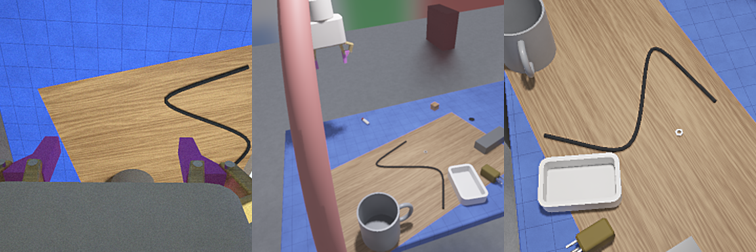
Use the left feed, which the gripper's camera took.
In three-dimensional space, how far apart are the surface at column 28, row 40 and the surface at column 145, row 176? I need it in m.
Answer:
Roughly 0.31 m.
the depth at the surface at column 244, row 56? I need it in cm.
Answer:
Its depth is about 41 cm.
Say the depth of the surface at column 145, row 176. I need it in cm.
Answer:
Roughly 54 cm.
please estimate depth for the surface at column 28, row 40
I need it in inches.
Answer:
Roughly 16 in from the viewpoint.
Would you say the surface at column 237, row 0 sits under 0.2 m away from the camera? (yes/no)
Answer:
no
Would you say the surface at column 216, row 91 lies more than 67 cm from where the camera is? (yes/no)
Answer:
no
